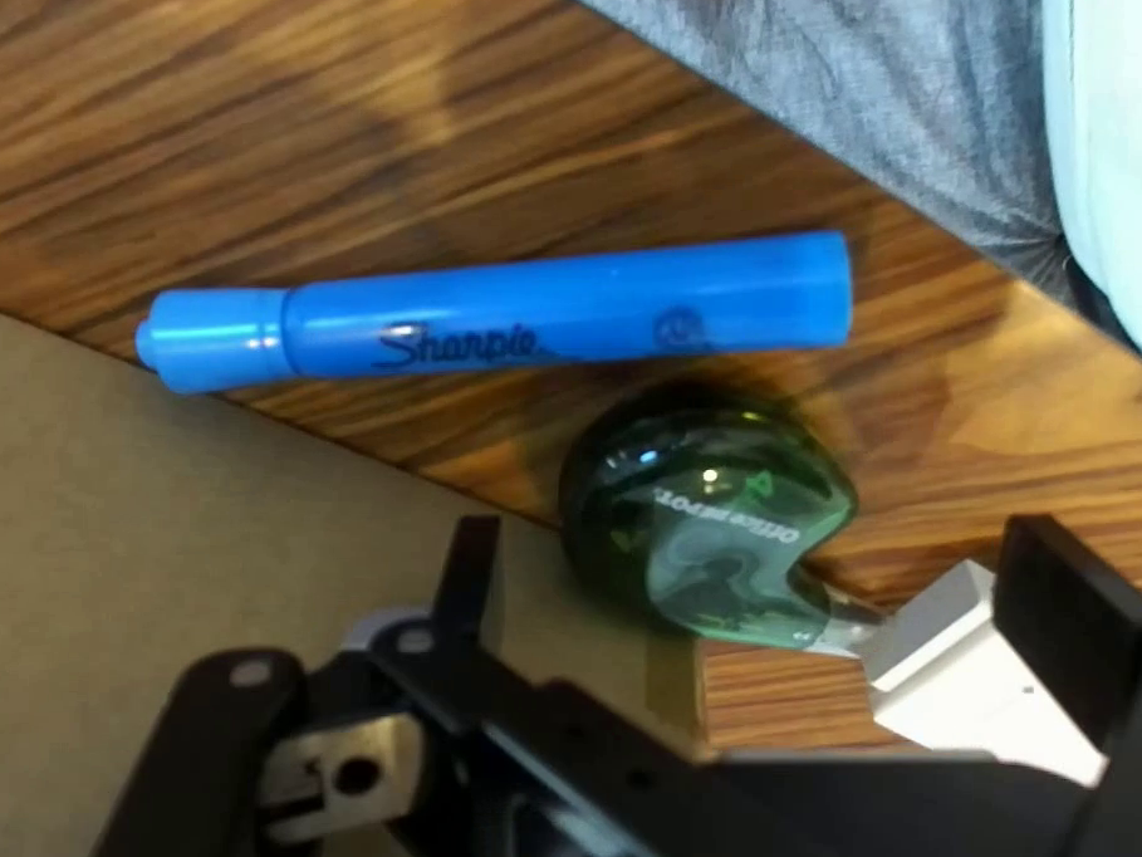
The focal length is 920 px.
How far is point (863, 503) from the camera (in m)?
0.186
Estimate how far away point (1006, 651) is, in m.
0.193
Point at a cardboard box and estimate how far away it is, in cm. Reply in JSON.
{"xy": [18, 517], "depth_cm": 14.2}
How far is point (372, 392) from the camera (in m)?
0.177
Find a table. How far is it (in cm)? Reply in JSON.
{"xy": [1037, 415], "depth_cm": 17.1}
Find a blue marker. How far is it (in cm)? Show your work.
Pixel: (547, 309)
Opposite edges: (134, 340), (852, 287)
Size in pixels = √((852 - 134)² + (340 - 287)²) = 720 px
Actual size ≈ 12.0 cm
Depth = focal length · actual size / size in pixels = 920 · 12.0 / 720 = 15.3 cm
